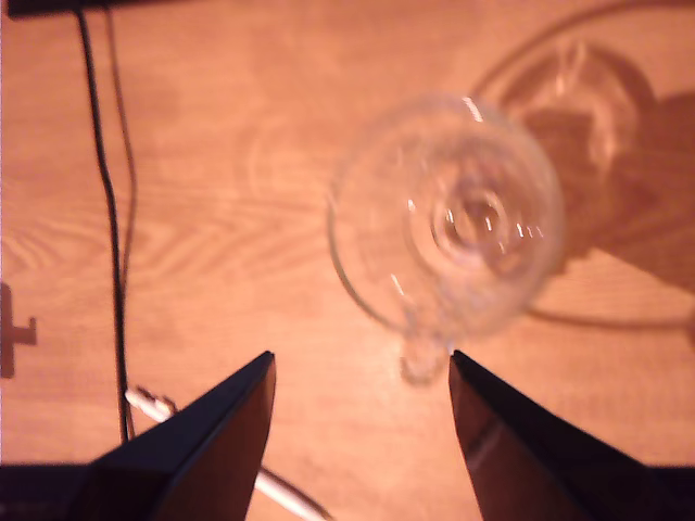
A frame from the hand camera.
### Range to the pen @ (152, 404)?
roughly 0.313 metres

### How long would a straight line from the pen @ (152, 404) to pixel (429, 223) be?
roughly 0.209 metres

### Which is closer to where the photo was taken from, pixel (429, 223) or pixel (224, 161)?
pixel (429, 223)

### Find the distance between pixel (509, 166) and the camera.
roughly 0.234 metres

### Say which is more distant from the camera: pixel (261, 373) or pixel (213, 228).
pixel (213, 228)

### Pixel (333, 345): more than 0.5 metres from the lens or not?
no

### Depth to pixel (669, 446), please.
roughly 0.217 metres

